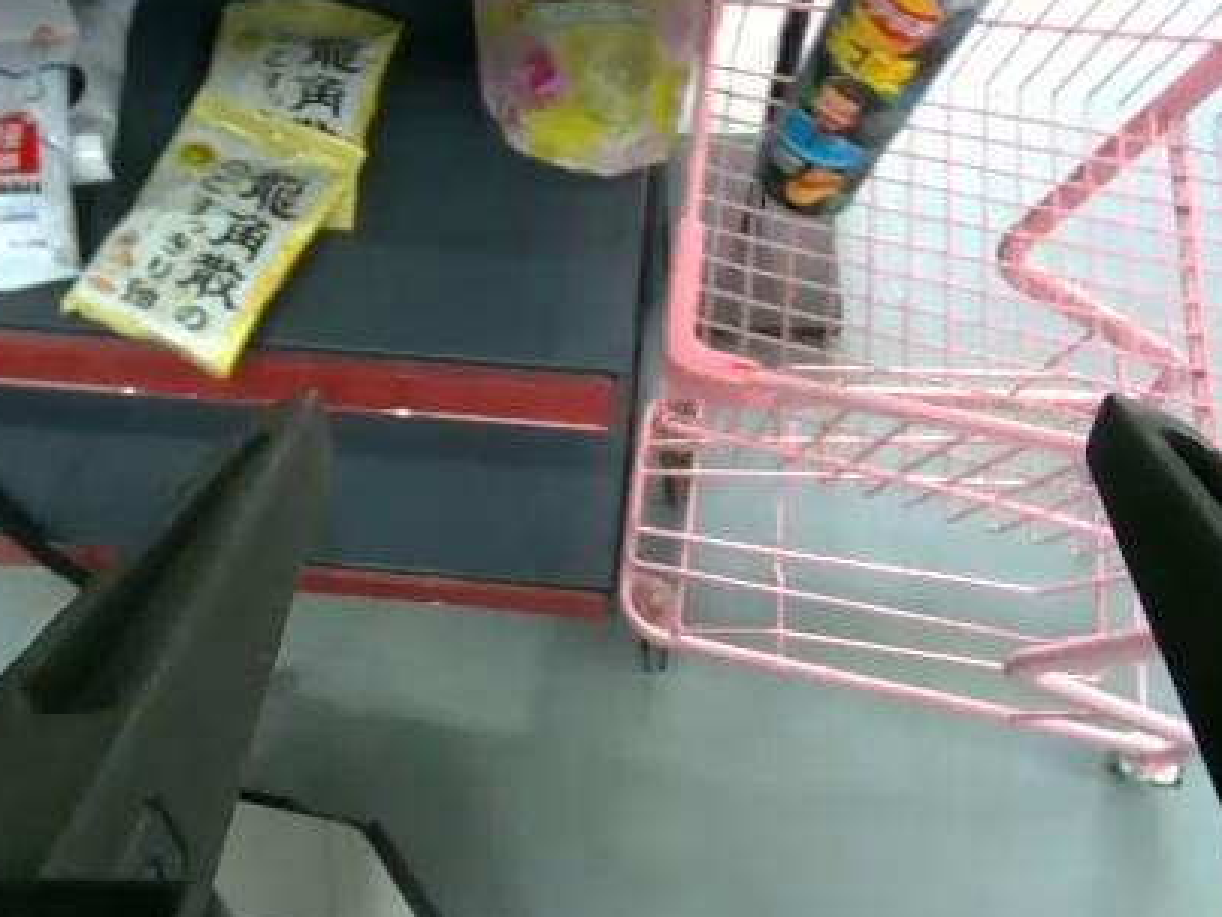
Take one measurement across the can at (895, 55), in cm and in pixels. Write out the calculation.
Physical span ≈ 6.0 cm
Endpoints: (830, 13), (932, 79)
Span in pixels = √((932 − 830)² + (79 − 13)²) = 121 px
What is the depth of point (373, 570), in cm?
101.7
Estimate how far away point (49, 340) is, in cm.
66.8
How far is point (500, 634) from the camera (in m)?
1.103
